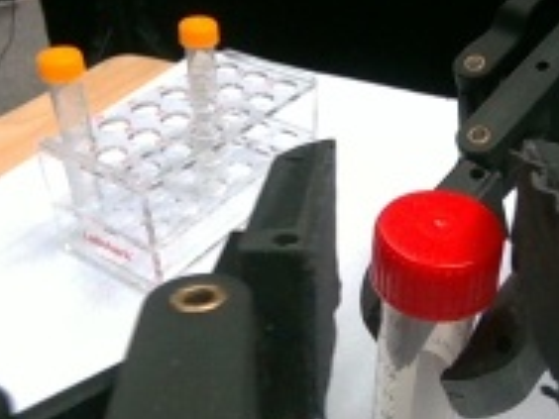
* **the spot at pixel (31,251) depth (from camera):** 405 mm.
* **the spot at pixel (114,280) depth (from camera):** 381 mm.
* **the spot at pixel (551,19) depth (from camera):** 156 mm.
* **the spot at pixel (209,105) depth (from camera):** 393 mm.
